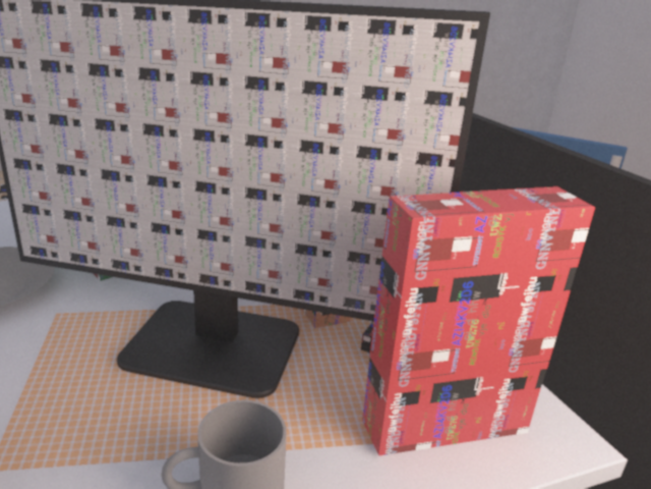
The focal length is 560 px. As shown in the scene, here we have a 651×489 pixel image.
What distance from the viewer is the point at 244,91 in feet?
1.995

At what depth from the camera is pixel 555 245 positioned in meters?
0.557

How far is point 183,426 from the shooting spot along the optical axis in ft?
2.096

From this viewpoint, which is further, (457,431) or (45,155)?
(45,155)

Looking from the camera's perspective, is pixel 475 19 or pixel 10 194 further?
pixel 10 194

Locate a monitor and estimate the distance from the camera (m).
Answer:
(224,156), 0.645 m

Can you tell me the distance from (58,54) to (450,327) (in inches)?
20.89

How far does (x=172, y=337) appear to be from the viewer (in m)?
0.771

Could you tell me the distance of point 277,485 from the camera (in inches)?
21.22

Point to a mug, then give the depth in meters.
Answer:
(237,443), 0.597 meters

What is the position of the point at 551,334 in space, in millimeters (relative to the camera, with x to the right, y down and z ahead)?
(237, 95, 611)

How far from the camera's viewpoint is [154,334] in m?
0.774

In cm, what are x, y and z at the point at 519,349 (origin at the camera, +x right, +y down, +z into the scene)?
(20.3, 11.1, 60.8)

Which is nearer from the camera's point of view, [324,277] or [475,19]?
[475,19]

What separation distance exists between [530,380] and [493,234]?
0.661 feet

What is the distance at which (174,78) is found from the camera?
0.617 meters

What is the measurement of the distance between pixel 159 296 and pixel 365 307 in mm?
366

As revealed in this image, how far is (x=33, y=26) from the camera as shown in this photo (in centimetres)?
62.3

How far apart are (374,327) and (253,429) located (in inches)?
6.58
